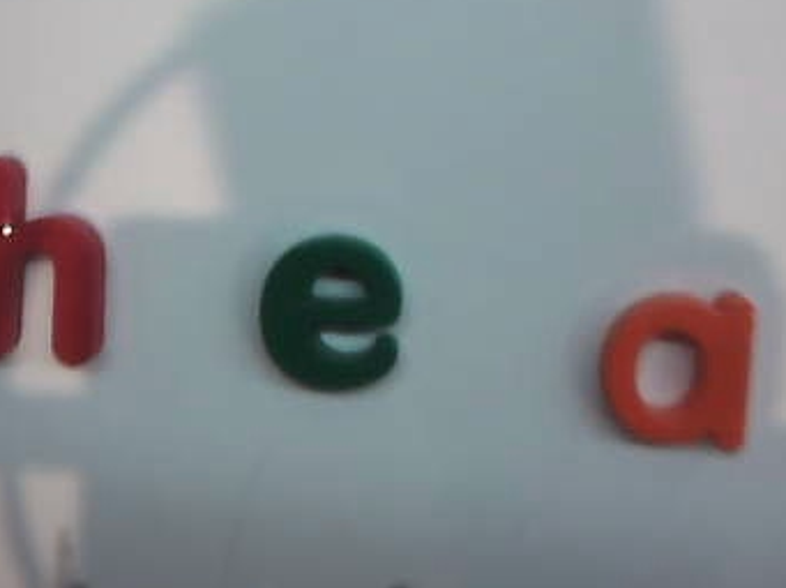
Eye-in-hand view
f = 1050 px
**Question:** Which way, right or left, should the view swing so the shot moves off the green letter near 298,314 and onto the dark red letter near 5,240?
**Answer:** left

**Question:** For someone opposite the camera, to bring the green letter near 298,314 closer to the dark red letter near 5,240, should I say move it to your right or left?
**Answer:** right

